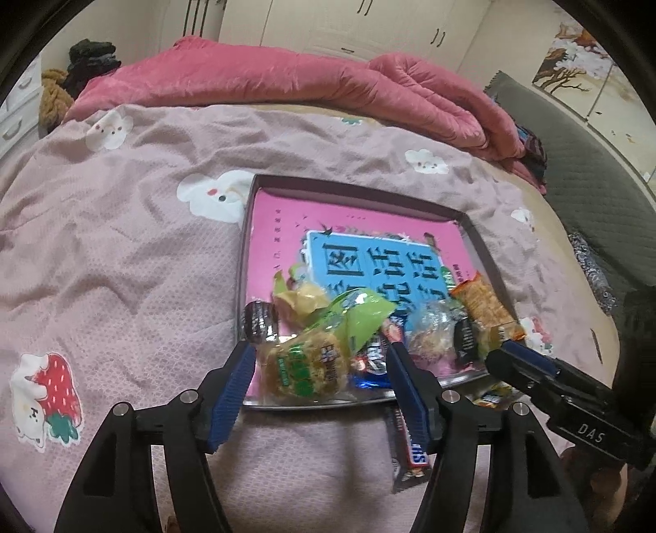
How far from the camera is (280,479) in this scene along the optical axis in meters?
0.13

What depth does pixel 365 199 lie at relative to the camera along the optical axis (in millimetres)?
298

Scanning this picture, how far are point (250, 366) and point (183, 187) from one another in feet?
0.74

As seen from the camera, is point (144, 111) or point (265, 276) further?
point (144, 111)

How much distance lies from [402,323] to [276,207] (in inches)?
6.89

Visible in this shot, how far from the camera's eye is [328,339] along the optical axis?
0.504 ft

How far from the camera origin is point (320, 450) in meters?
0.15

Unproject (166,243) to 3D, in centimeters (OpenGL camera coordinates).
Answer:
(-13.9, 3.3, -19.1)

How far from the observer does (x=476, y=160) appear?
20.14 inches

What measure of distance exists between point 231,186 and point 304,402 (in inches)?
9.13

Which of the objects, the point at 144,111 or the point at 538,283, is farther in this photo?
the point at 538,283

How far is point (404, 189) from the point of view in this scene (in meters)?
0.33

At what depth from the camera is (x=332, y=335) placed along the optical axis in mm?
157

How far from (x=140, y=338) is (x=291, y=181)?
21.8 cm

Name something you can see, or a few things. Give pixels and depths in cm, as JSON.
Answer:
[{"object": "tray", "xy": [463, 217], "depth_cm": 32.9}, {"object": "bedspread", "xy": [123, 246], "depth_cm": 17.6}, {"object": "green rice cake", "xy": [304, 369], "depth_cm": 14.6}]

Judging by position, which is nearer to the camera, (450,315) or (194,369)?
(194,369)

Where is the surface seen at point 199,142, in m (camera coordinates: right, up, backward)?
(-0.161, 0.179, -0.265)

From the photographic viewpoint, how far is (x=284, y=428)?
0.15 m
